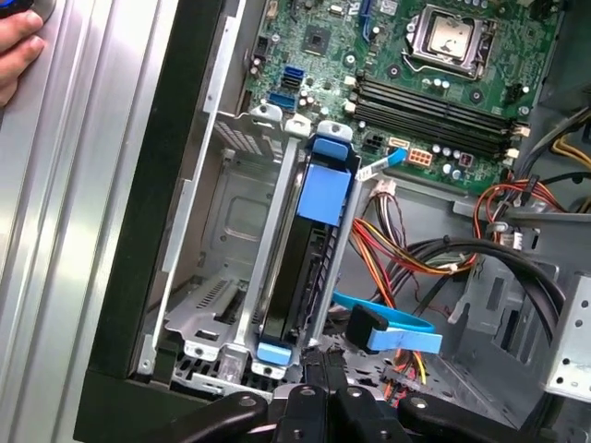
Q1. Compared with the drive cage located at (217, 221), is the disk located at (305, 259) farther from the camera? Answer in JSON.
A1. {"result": false}

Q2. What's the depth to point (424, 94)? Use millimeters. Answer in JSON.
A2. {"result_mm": 311}

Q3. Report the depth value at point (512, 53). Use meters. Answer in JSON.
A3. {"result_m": 0.314}

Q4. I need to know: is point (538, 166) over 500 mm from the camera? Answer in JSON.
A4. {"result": false}

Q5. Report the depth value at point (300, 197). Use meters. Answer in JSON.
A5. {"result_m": 0.182}

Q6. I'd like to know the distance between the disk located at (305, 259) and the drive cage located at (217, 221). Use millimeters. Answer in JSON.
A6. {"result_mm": 168}

